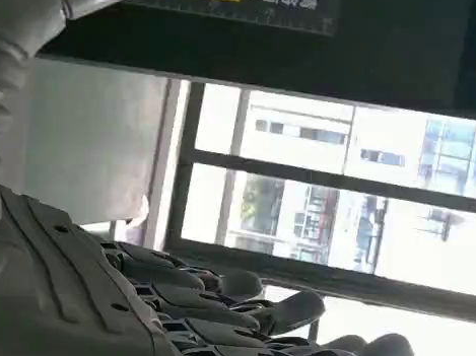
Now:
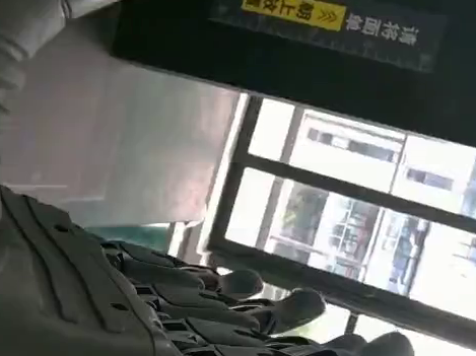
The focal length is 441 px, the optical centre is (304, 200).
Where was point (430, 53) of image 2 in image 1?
[332, 16]
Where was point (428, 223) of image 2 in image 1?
[386, 201]
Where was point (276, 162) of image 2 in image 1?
[225, 155]
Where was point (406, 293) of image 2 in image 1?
[372, 271]
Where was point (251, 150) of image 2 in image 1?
[197, 145]
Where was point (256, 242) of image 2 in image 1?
[215, 238]
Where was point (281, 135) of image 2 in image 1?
[229, 128]
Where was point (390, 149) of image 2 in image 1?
[339, 132]
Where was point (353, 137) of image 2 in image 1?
[303, 123]
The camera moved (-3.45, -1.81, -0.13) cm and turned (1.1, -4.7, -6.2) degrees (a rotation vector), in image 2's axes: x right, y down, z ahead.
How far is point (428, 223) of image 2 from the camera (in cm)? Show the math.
Match in image 1: (386, 201)
Lens distortion: small
Without the rotation = (386, 201) rotated by (-1.1, 4.7, 6.2) degrees = (423, 221)
Disparity in x = 423 - 428 = -5 px, too small to triangulate
Depth by eye ≈ 216.9 cm
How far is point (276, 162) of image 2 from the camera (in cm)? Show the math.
Match in image 1: (225, 155)
Lens distortion: small
Without the rotation = (225, 155) rotated by (-1.1, 4.7, 6.2) degrees = (267, 158)
Disparity in x = 267 - 276 = -9 px, too small to triangulate
Depth by eye ≈ 228.9 cm
